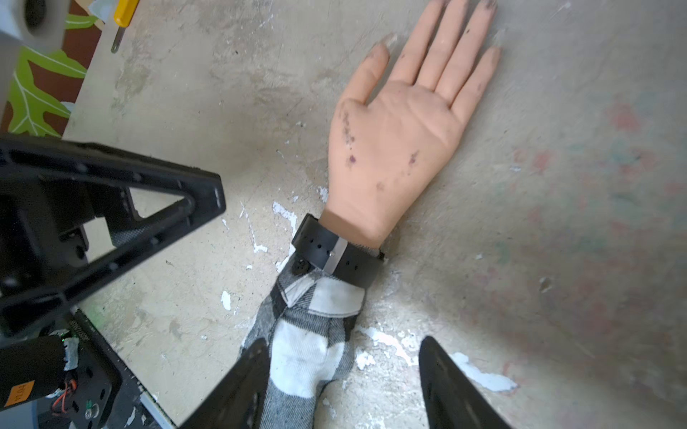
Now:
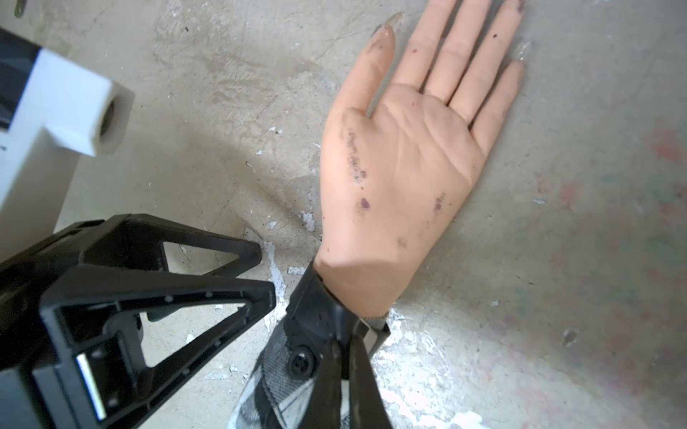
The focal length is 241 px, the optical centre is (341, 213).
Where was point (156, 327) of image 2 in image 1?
[198, 284]
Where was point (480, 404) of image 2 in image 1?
[467, 346]
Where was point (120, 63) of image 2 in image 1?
[185, 80]
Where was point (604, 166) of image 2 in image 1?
[571, 137]
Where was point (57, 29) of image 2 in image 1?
[141, 59]
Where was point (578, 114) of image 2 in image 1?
[547, 97]
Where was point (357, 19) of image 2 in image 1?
[368, 35]
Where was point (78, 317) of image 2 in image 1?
moved
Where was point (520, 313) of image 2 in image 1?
[501, 264]
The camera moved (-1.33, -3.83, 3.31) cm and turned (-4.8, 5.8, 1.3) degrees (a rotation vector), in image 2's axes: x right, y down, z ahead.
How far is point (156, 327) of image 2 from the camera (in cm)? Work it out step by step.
Match in image 1: (198, 284)
Lens distortion: small, but non-square pixels can throw off triangulation
Depth ≈ 20.9 cm
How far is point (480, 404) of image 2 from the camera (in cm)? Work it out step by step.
Match in image 1: (467, 346)
Lens distortion: small, but non-square pixels can throw off triangulation
Depth ≈ 14.1 cm
